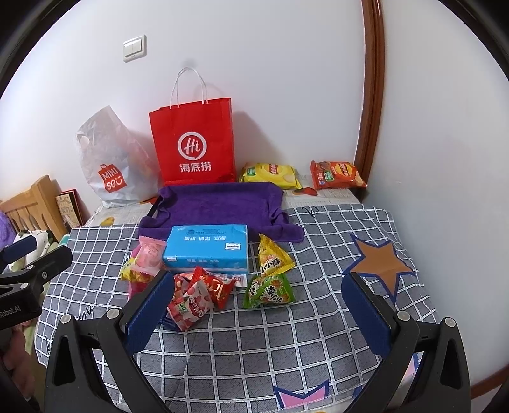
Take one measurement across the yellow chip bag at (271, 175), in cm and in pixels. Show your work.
True size ≈ 17.3 cm
Opposite edges: (242, 172), (296, 178)
Apparent size = √((296 - 242)² + (178 - 172)²) = 54 px
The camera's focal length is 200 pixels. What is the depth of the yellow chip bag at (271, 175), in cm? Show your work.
Depth = focal length × true size / apparent size = 200 × 17.3 / 54 = 64.1 cm
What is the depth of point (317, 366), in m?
0.217
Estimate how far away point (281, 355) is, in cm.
23.6
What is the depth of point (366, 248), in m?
0.398
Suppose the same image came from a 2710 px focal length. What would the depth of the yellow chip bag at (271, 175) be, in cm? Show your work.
Depth = focal length × true size / apparent size = 2710 × 17.3 / 54 = 868.2 cm
